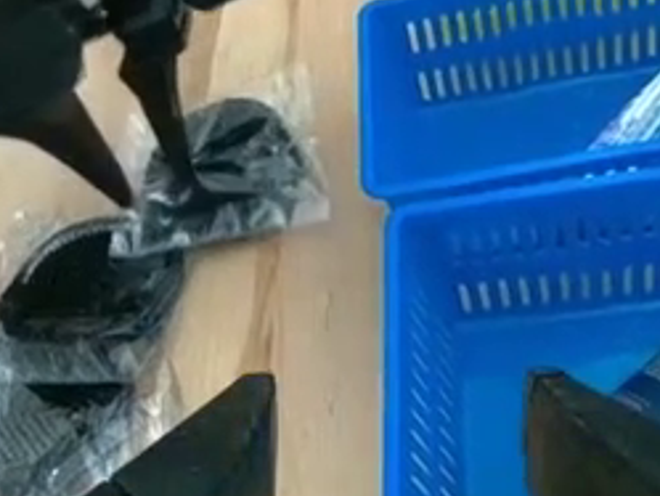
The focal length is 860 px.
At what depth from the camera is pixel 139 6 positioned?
0.343m

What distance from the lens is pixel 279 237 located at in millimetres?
373

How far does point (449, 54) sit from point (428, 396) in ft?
0.563

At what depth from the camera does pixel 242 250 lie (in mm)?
373

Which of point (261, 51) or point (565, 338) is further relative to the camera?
point (261, 51)

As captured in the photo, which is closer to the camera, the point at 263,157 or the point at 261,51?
the point at 263,157

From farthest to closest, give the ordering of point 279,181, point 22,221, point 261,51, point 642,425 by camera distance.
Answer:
point 261,51 → point 22,221 → point 279,181 → point 642,425

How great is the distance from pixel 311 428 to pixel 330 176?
126 millimetres

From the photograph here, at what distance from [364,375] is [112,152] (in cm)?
20.0

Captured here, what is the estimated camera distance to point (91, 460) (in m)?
0.321

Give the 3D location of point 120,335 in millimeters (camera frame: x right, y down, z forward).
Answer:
(-86, 36, 349)

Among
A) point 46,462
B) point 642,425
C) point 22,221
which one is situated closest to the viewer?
point 642,425

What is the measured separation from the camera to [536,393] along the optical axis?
0.332ft

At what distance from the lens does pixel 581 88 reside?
1.233 feet

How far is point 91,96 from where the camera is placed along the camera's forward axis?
0.478m

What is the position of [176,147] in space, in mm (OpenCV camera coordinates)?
(-69, -45, 385)

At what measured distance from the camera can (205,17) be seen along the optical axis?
49.7 cm

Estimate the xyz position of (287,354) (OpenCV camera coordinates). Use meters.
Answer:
(-0.017, 0.041, 0.332)

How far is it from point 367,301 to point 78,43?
5.66 inches

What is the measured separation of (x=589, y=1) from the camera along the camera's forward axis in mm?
357

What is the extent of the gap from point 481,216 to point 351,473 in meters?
0.098

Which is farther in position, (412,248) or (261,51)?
(261,51)

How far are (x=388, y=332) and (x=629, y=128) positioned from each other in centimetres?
13.5
